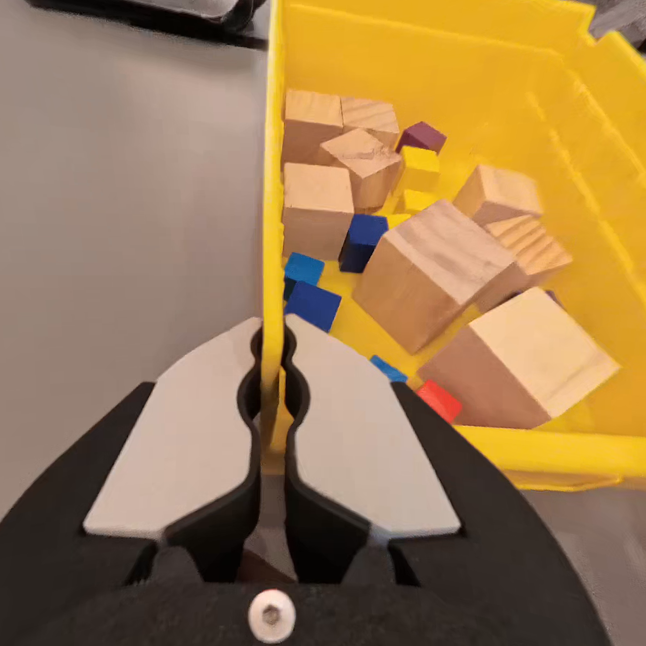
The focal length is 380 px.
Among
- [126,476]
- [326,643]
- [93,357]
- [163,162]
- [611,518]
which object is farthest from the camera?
[163,162]

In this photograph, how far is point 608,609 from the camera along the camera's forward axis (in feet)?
0.577

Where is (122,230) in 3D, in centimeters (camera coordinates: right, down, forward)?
(-12.6, -5.7, 22.8)

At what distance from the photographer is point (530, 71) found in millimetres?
312

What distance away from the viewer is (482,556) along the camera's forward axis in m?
0.060

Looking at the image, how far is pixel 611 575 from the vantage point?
185 millimetres

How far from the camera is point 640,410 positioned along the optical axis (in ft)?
0.694

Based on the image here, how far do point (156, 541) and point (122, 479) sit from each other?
0.015 metres

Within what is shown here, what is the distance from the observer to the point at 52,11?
0.347 metres

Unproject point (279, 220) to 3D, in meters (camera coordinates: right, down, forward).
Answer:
(-0.018, -0.037, 0.144)

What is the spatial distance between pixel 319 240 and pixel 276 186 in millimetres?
85

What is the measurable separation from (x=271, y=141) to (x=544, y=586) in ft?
0.473

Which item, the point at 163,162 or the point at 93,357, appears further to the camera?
the point at 163,162

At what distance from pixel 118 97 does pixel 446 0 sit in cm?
24.3

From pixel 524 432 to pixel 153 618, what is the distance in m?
0.148

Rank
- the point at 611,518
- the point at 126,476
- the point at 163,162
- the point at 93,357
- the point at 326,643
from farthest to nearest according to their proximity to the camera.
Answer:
1. the point at 163,162
2. the point at 611,518
3. the point at 93,357
4. the point at 126,476
5. the point at 326,643

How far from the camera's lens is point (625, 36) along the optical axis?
109.84 inches

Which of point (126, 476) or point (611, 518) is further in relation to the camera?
point (611, 518)

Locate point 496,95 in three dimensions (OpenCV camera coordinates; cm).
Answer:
(12.5, -17.0, 32.2)

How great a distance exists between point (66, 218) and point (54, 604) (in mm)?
238

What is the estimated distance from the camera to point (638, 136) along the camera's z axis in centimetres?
24.3

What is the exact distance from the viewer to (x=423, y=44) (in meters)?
0.291
